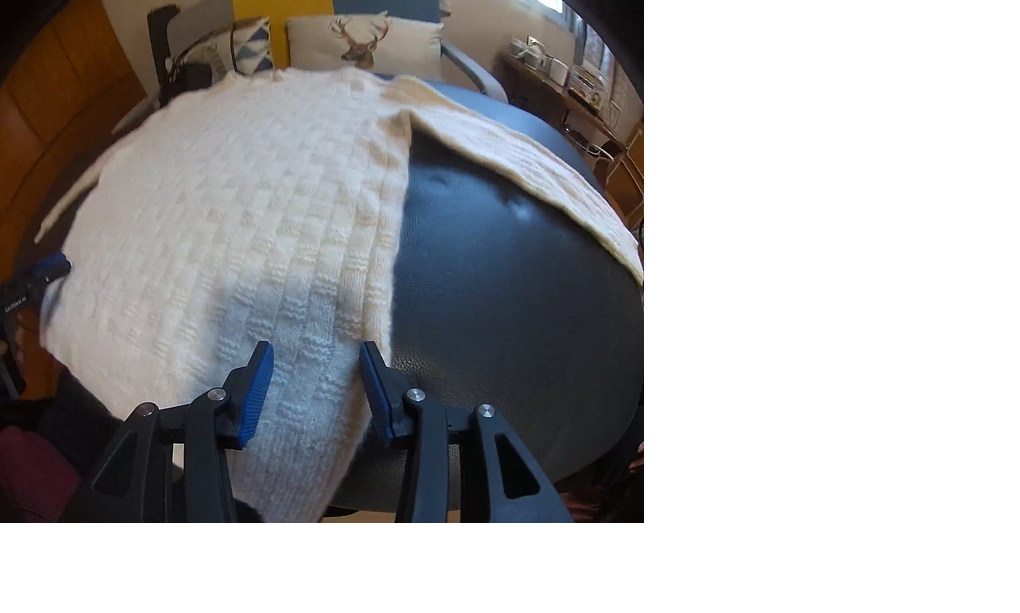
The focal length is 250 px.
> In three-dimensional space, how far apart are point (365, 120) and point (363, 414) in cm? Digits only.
25.4
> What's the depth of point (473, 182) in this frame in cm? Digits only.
16.2
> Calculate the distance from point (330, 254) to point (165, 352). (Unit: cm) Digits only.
11.3
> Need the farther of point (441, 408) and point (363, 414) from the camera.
point (363, 414)
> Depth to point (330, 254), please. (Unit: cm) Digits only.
13.9
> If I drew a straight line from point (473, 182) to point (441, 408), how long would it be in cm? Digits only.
17.8
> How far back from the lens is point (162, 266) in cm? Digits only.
14.9
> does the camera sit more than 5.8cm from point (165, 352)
Yes.
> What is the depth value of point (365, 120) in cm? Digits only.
21.4
